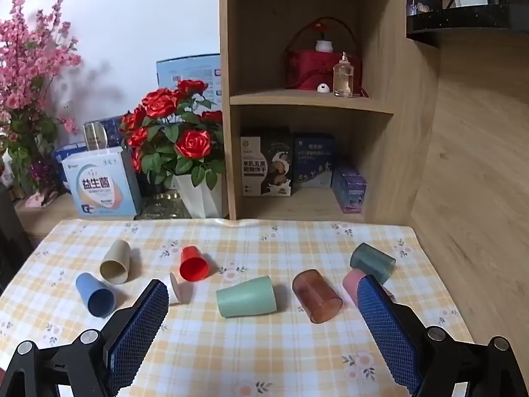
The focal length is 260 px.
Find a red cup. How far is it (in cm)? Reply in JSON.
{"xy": [193, 269], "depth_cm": 57.1}
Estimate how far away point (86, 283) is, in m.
0.445
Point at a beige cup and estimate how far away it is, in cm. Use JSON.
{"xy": [114, 269], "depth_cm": 54.6}
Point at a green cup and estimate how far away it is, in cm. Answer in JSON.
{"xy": [251, 297], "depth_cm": 45.0}
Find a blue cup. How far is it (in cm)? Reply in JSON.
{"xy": [98, 297], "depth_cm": 46.4}
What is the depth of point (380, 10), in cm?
48.9
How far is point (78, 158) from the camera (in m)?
0.716
